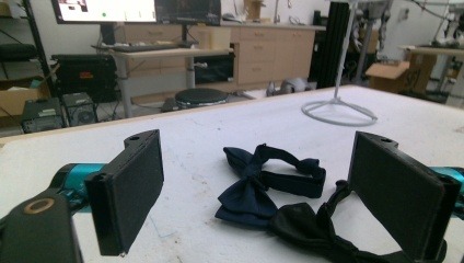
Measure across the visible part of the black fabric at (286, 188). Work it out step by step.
Actual span ~ 8.1 cm
Edges: (236, 182), (321, 193)
Span in the image = sqrt((321 - 236)**2 + (193 - 182)**2) = 86 px
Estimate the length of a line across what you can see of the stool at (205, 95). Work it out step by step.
Actual span ~ 30.2 cm
Edges: (175, 100), (226, 93)
Span in the image = sqrt((226 - 175)**2 + (100 - 93)**2) = 51 px
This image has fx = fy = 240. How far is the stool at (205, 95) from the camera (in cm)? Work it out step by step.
Depth = focal length * actual span / span in the image = 240 * 30.2 / 51 = 142.1 cm
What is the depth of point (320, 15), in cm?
365.6
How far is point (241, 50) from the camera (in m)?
2.919
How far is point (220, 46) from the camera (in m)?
1.631
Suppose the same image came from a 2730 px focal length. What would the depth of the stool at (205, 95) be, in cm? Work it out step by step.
Depth = focal length * actual span / span in the image = 2730 * 30.2 / 51 = 1616.6 cm
